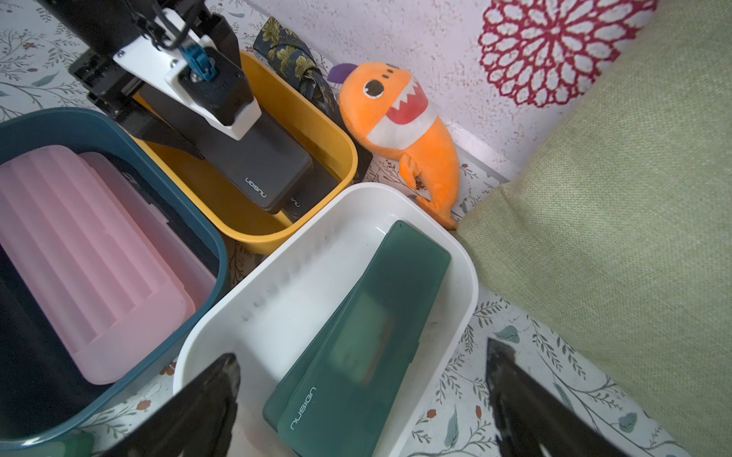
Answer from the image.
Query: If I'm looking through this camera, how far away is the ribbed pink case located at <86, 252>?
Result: 20.5 centimeters
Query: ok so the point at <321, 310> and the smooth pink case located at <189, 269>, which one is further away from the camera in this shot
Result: the point at <321, 310>
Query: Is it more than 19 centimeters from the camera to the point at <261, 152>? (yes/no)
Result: yes
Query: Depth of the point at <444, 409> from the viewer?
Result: 25.4 centimeters
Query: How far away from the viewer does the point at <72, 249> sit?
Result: 20.3 centimeters
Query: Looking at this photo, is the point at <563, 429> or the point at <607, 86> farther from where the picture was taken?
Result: the point at <607, 86>
